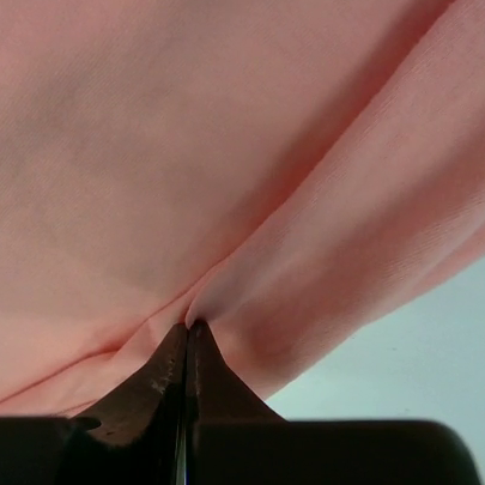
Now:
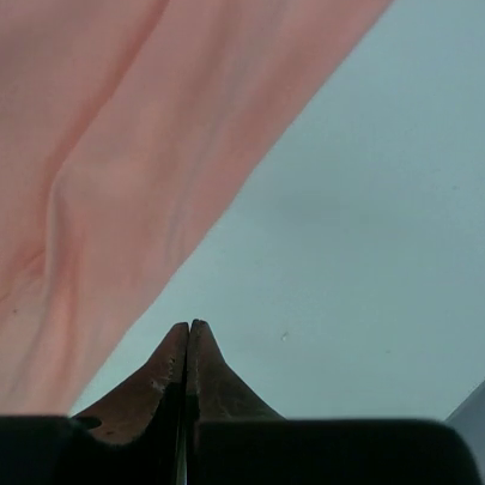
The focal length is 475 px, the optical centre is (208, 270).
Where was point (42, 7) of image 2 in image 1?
[109, 9]
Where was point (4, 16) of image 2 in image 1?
[34, 26]
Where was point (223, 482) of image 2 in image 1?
on the gripper
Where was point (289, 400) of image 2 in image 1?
hidden
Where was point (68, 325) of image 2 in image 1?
hidden
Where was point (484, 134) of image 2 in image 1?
out of view
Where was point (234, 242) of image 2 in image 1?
[377, 331]
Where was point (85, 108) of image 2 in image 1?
[180, 174]
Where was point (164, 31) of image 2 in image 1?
[352, 57]
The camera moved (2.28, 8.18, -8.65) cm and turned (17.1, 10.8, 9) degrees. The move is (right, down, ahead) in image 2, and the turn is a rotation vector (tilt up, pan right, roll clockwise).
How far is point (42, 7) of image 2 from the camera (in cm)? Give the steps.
In image 1: (109, 9)
Lens distortion: small
With the camera's turn undone = (109, 9) rotated by (-17.1, -10.8, -9) degrees = (-2, 185)
Disparity in y = 185 - 7 = 178 px
Pixels from centre = 185 - 270 = -85 px
Depth = (focal length * move down - pixels from centre * move ahead) / disparity = (475 * 8.18 - (-85) * (-8.65)) / 178 = (3885.5 - 735.25) / 178 = 3150.25 / 178 = 17.7 cm
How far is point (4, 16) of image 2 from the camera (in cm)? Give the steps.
In image 1: (34, 26)
Lens distortion: small
With the camera's turn undone = (34, 26) rotated by (-17.1, -10.8, -9) degrees = (-80, 207)
Disparity in y = 207 - 16 = 191 px
Pixels from centre = 207 - 270 = -63 px
Depth = (focal length * move down - pixels from centre * move ahead) / disparity = (475 * 8.18 - (-63) * (-8.65)) / 191 = (3885.5 - 544.95) / 191 = 3340.55 / 191 = 17.5 cm
